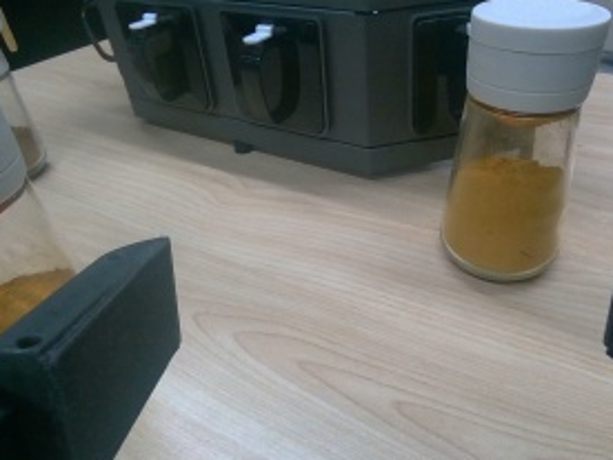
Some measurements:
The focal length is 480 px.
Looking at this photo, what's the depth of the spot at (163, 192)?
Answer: roughly 15.4 inches
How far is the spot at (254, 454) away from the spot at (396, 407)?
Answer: roughly 2.5 inches
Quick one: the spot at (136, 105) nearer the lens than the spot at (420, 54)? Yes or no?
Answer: no
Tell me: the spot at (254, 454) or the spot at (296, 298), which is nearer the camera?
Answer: the spot at (254, 454)
